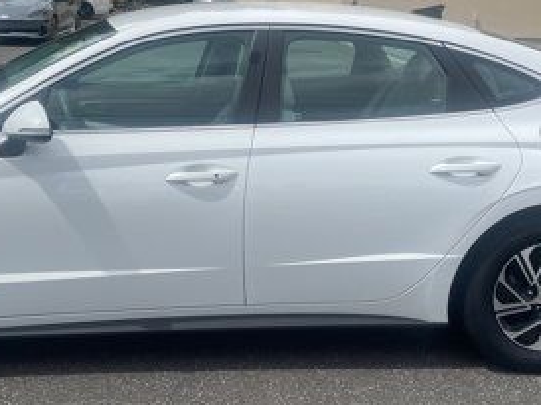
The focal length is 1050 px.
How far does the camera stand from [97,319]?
422 centimetres

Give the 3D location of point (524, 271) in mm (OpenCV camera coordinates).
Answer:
(1053, 284, 4475)

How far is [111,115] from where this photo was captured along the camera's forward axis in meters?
4.24

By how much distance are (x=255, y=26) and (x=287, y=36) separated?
140 mm

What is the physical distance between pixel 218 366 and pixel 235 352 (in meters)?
0.18

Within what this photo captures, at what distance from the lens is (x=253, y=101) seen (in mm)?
4313

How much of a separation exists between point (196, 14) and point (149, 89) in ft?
1.37

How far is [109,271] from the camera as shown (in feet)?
13.6

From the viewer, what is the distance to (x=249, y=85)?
433cm

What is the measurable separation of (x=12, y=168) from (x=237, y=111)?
3.10 ft

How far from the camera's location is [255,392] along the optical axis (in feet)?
14.1

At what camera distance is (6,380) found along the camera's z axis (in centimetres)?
431

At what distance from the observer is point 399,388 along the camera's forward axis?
4399 mm

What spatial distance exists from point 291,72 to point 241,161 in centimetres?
47

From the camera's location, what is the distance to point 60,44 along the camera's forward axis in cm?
478

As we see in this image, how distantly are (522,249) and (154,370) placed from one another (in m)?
1.62

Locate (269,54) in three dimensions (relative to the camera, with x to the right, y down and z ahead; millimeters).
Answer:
(-5, -622, 4372)

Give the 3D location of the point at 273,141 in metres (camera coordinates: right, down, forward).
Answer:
(0.01, -0.25, 4.25)
